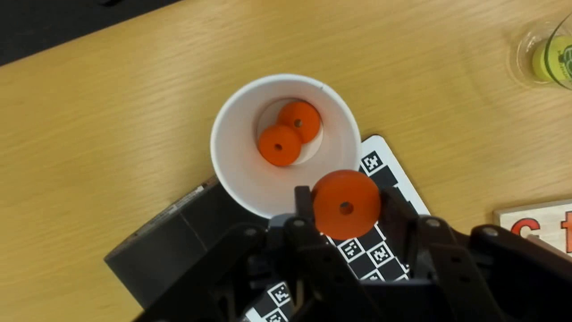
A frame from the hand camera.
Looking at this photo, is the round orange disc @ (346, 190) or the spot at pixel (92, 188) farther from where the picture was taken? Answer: That would be the spot at pixel (92, 188).
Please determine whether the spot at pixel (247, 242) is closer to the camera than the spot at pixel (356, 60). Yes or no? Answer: Yes.
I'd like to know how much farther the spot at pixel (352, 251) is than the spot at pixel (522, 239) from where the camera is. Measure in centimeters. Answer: It's 19.4cm farther away.
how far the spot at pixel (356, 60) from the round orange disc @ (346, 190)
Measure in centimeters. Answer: Straight line: 16.2cm.
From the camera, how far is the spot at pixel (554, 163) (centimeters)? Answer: The spot at pixel (554, 163) sits about 29.6cm away.
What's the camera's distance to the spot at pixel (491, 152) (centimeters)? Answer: Somewhere near 29.6cm.
